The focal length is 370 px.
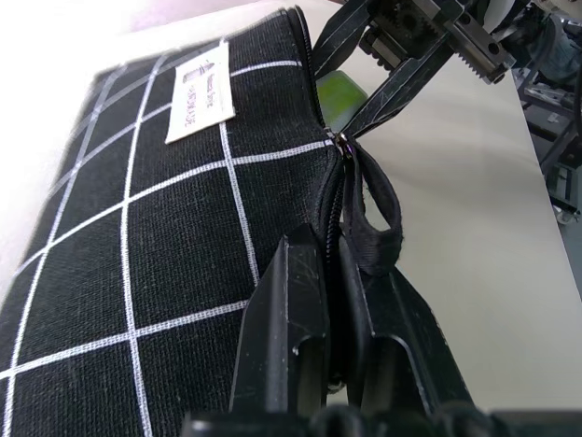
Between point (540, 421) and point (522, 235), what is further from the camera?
point (522, 235)

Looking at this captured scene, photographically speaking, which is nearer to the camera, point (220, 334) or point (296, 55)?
point (220, 334)

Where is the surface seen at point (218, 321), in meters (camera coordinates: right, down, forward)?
(-0.019, 0.027, 0.095)

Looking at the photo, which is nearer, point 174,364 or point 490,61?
point 174,364

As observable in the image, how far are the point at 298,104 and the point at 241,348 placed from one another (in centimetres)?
9.0

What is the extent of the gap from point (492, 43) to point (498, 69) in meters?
0.01

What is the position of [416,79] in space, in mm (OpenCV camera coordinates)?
(55, -61, 159)

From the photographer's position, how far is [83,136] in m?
0.18

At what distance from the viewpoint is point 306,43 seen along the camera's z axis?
5.59 inches

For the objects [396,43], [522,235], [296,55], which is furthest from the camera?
[522,235]

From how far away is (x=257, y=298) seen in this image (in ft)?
0.23

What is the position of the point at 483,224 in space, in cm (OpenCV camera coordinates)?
(12.1, 0.4, 23.0)

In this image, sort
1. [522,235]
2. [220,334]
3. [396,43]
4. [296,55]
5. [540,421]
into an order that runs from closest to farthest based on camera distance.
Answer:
1. [540,421]
2. [220,334]
3. [296,55]
4. [396,43]
5. [522,235]

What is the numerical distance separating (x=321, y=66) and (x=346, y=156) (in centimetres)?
7.2

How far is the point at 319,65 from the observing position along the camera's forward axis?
6.14 inches

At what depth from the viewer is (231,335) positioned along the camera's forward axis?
0.09 meters

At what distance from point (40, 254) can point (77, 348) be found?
0.05 m

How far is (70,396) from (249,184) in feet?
0.25

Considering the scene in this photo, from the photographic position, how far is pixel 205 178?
118 millimetres

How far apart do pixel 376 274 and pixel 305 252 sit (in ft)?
0.05

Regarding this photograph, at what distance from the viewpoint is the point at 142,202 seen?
12.3cm

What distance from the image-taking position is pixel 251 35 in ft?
0.51

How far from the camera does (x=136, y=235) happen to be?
115 millimetres
